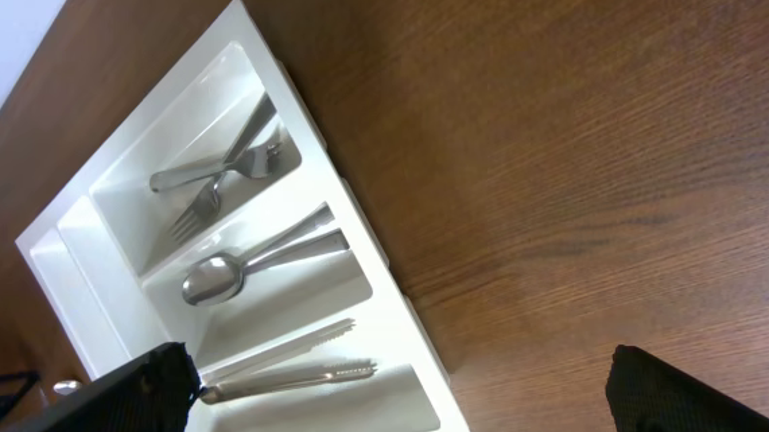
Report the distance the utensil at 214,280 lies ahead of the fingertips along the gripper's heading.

Approx. 0.261 meters.

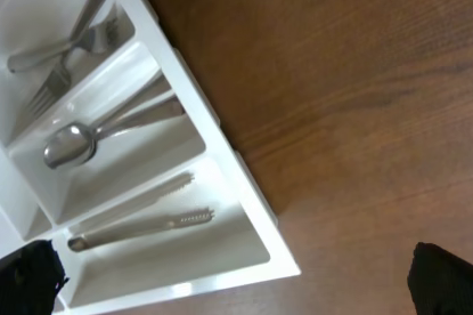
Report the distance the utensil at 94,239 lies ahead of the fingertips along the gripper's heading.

Approx. 0.279 meters.

